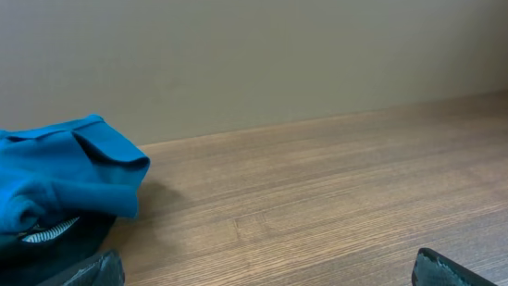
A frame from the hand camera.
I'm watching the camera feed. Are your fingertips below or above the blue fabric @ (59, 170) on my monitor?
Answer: Below.
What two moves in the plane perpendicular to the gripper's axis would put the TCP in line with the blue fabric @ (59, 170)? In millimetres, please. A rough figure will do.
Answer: Left by 198mm / down by 62mm.
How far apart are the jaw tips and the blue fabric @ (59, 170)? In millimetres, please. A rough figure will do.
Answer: About 270mm.
